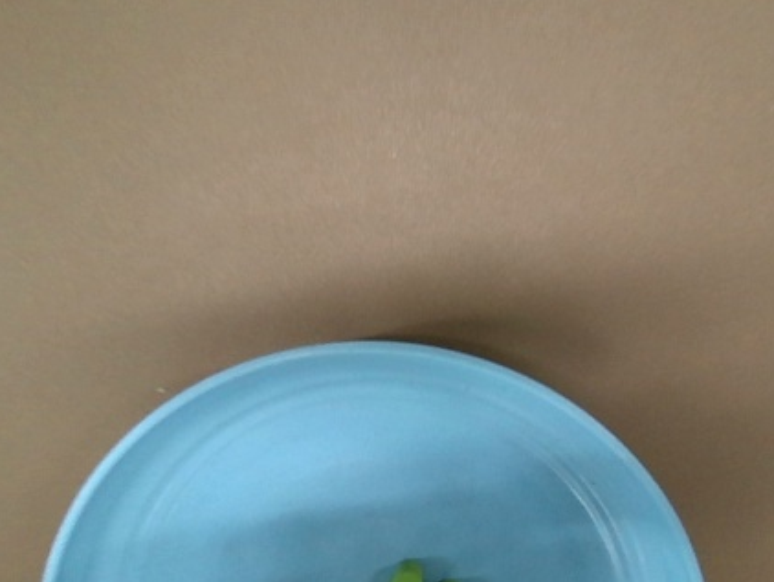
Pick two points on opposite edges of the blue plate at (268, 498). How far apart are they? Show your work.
Real span ≈ 18.5 cm
Edges: (48, 566), (696, 566)
Apparent span = 696 - 48 = 648 px
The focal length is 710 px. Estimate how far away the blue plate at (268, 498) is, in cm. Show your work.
Depth = focal length · real span / apparent span = 710 · 18.5 / 648 = 20.3 cm
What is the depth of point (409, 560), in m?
0.224
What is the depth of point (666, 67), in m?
0.207
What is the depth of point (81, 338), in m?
0.217
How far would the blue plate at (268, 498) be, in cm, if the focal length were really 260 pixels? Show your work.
Depth = focal length · real span / apparent span = 260 · 18.5 / 648 = 7.4 cm
